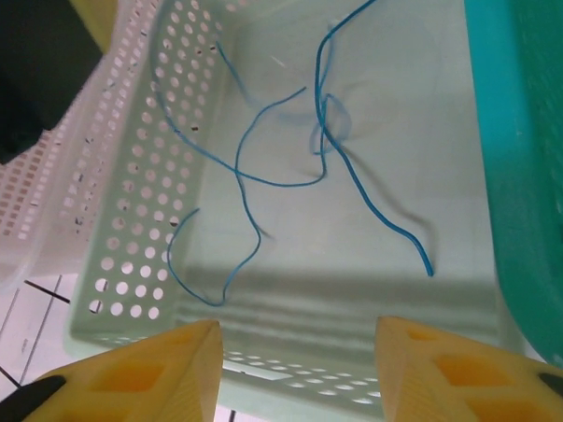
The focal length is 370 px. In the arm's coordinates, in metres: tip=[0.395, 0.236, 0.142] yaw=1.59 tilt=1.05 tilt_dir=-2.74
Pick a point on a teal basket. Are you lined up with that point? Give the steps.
Teal basket: pixel (527, 20)
Where the gripper would land, going straight down: (432, 360)
Offset right in the picture: about 0.076 m
Offset up in the picture: about 0.103 m
Picture right, in the arm's axes = (cos(yaw), sin(yaw)) = (cos(1.59), sin(1.59)) = (-0.019, 1.000)
Picture up, in the arm's axes = (-sin(yaw), cos(yaw)) = (-1.000, -0.019)
Move = offset right * picture right + offset up * picture up = 0.076 * (-0.019, 1.000) + 0.103 * (-1.000, -0.019) = (-0.104, 0.074) m
Goal = tip + move = (0.395, 0.236) + (-0.104, 0.074) = (0.291, 0.310) m
Distance to move = sqrt((-0.104)^2 + 0.074^2) = 0.128 m
Lined up (within 0.02 m)? 0.128 >= 0.02, so no
